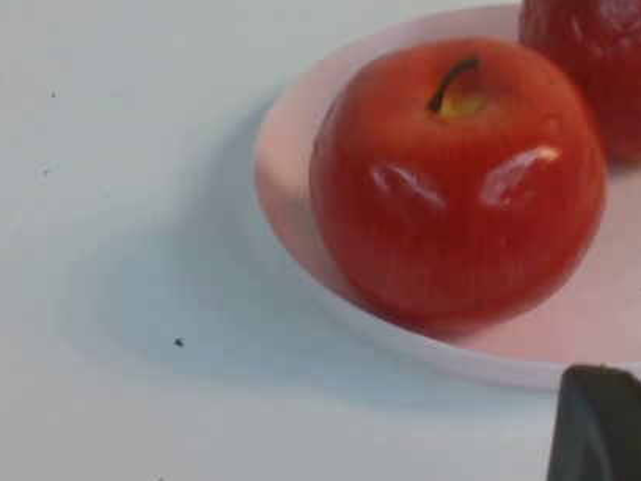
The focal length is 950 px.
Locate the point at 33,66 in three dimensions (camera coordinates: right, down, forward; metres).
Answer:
(-0.129, -0.078, 0.421)

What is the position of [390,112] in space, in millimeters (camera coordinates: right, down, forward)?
(17, -32, 239)

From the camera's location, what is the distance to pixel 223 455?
262 millimetres

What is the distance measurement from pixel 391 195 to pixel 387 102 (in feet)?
0.08

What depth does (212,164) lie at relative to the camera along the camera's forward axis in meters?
0.36

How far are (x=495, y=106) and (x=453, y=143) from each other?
1.6 cm

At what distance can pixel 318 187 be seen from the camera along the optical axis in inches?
10.19

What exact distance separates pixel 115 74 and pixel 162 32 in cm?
3.7

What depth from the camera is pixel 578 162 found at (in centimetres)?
23.3

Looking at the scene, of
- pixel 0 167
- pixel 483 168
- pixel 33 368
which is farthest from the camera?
pixel 0 167

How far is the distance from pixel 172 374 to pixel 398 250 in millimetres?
87

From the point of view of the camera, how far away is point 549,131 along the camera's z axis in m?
0.23

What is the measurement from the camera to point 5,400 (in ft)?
0.93

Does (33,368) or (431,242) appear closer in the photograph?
(431,242)

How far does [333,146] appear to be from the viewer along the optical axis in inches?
9.78

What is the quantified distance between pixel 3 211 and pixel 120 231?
0.162 feet

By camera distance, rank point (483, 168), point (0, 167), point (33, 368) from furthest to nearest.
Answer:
point (0, 167), point (33, 368), point (483, 168)

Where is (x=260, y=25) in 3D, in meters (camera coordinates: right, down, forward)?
(-0.027, -0.097, 0.429)

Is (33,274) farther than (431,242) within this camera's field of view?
Yes

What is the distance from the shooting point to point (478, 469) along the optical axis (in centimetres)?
25.2

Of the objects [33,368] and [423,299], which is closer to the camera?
[423,299]

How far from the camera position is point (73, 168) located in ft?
1.19
